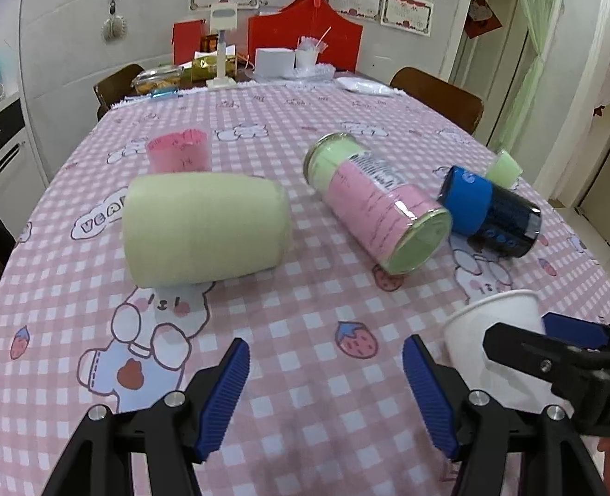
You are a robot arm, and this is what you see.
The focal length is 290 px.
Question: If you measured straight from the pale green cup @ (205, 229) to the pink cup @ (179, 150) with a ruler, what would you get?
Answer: Best guess: 107 millimetres.

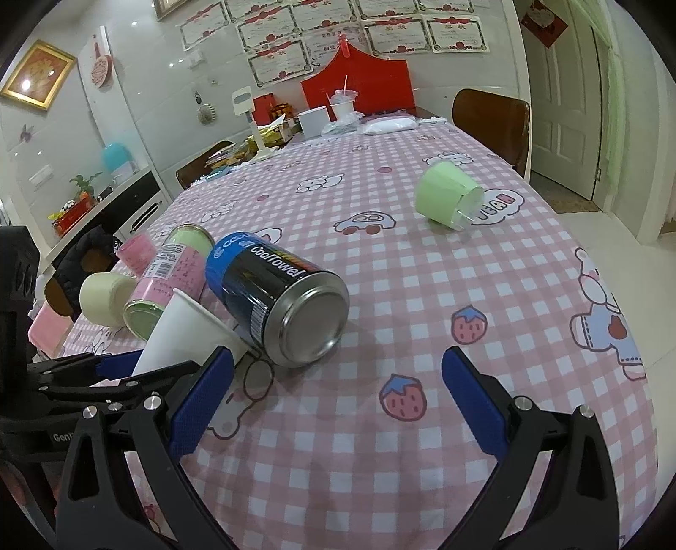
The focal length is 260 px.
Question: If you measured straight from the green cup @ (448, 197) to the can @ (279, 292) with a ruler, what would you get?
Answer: Best guess: 162 millimetres.

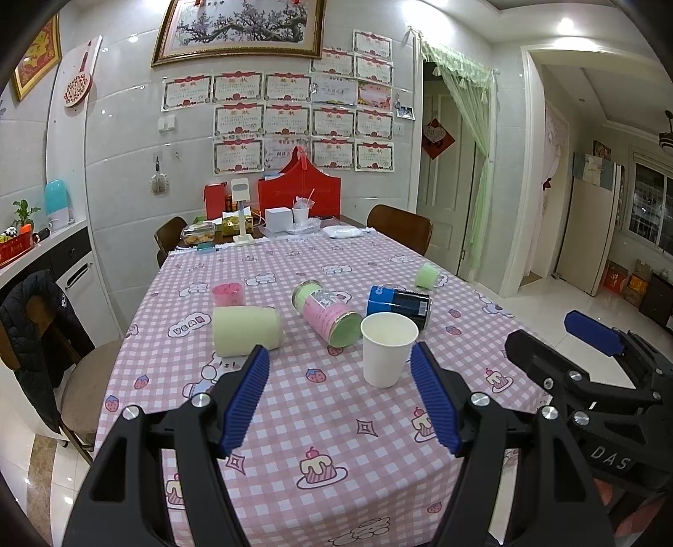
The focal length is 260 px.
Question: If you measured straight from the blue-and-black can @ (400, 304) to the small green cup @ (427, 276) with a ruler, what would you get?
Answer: Best guess: 186 millimetres.

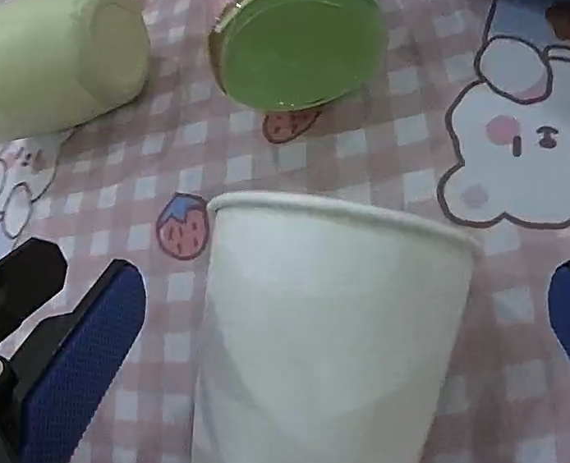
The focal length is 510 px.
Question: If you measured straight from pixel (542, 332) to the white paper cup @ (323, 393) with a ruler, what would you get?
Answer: Best guess: 76 millimetres.

